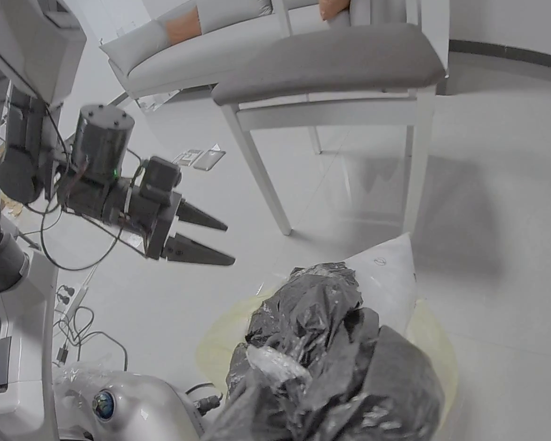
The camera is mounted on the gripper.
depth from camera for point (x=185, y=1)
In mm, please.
Approx. 1746 millimetres.
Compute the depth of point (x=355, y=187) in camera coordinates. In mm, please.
Approx. 736 millimetres.
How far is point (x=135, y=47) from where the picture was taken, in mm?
Approx. 1794 millimetres.
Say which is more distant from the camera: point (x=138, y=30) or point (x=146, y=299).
Point (x=138, y=30).
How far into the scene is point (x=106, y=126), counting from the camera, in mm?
Approx. 179 millimetres.
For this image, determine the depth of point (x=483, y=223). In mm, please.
Approx. 515 millimetres.
